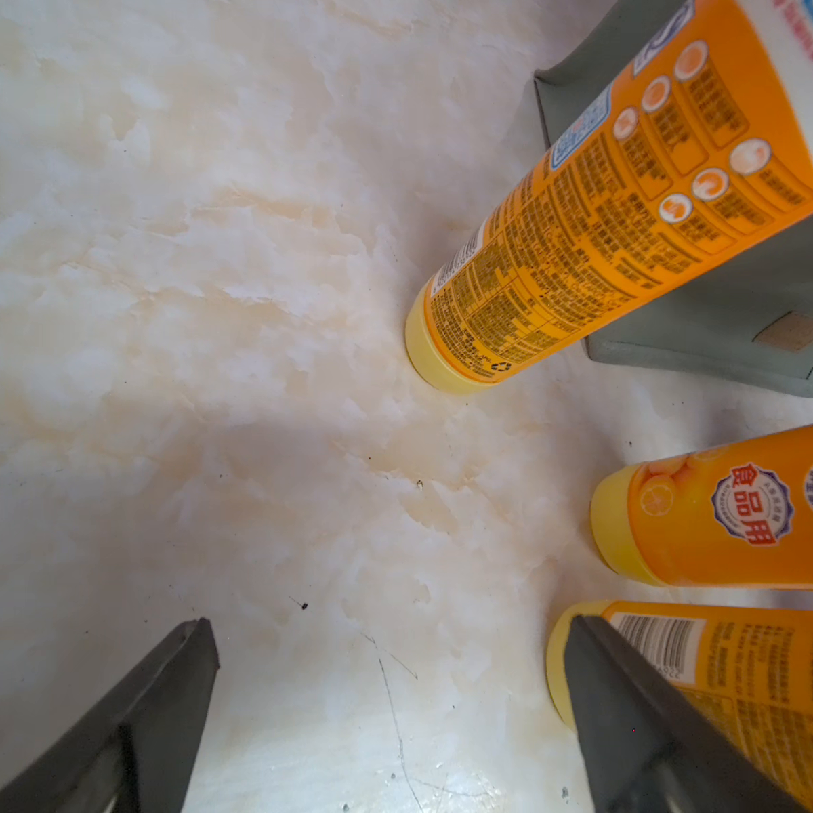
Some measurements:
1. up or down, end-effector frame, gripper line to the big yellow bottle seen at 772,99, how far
Up 9.5cm.
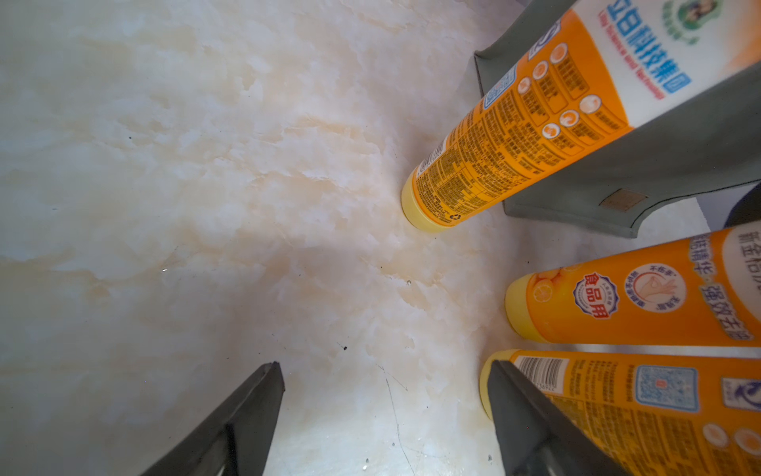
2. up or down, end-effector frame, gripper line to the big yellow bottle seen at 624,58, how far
Up 9.6cm.
